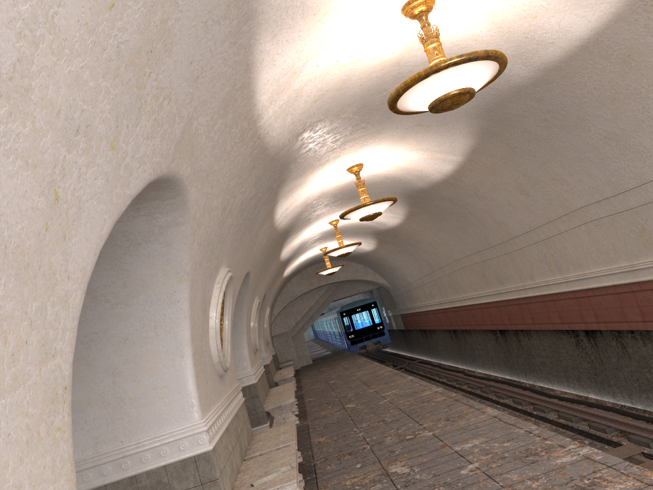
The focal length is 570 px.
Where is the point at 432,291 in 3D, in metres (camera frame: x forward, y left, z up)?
(18.07, -3.37, -1.48)

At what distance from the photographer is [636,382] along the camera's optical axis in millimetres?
8555

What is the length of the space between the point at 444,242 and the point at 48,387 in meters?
12.7

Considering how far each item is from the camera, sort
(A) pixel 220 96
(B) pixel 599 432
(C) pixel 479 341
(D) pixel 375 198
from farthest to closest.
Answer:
(C) pixel 479 341, (D) pixel 375 198, (B) pixel 599 432, (A) pixel 220 96

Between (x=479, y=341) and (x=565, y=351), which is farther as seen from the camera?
(x=479, y=341)

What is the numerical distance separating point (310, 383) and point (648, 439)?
1106 cm

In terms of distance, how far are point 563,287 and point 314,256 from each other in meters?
11.8

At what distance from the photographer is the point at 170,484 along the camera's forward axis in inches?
184

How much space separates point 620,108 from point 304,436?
21.8 ft

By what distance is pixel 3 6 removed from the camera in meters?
1.47

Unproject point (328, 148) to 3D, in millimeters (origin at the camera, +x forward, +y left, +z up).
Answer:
(7732, -31, 1321)

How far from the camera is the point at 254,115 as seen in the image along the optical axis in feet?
15.1

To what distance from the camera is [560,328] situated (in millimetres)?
10259

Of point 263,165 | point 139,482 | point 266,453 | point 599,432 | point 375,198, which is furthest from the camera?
point 375,198

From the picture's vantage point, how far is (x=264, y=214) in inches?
315

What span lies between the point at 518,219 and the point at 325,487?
6026mm

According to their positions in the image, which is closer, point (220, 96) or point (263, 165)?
point (220, 96)

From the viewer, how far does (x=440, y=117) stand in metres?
7.66

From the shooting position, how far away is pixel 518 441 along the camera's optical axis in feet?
18.6

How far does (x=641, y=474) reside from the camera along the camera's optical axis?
13.4 feet

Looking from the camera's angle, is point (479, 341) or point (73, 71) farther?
point (479, 341)

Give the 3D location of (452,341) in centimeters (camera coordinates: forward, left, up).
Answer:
(1794, -399, -304)

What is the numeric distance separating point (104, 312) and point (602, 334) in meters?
7.76
